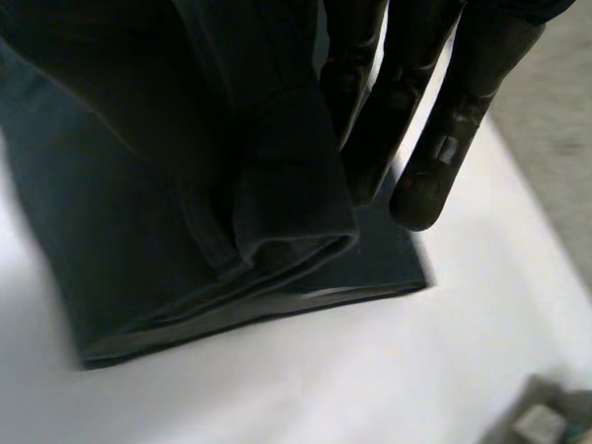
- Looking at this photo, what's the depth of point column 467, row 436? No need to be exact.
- 30 centimetres or so.
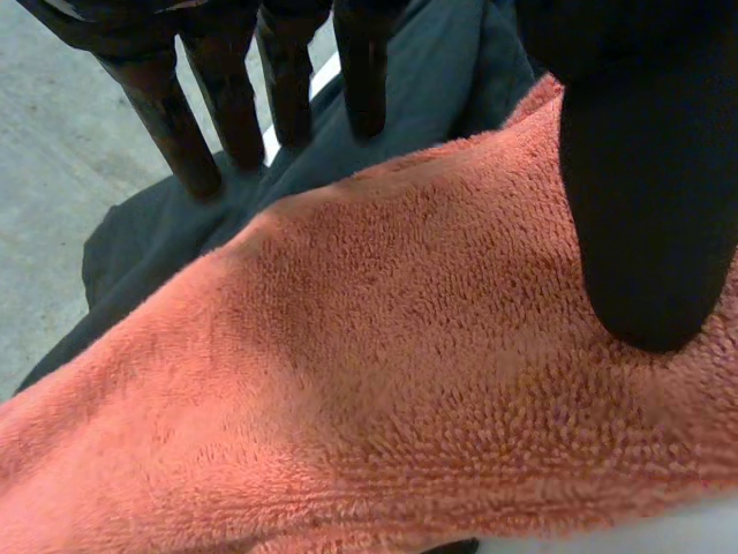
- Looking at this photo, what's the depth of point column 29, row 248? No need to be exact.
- 50 centimetres or so.
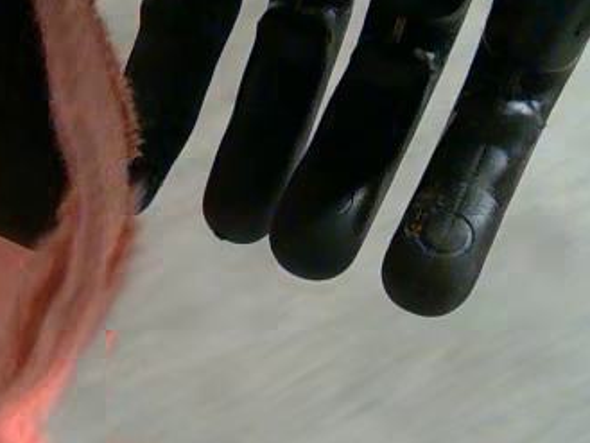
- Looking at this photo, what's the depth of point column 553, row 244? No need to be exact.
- 57 centimetres or so.
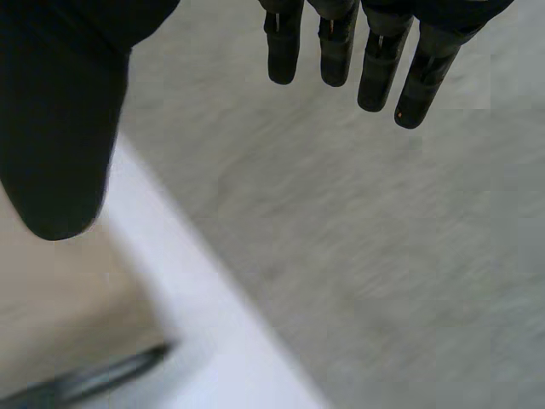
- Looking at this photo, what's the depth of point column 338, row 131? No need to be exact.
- 58 centimetres or so.
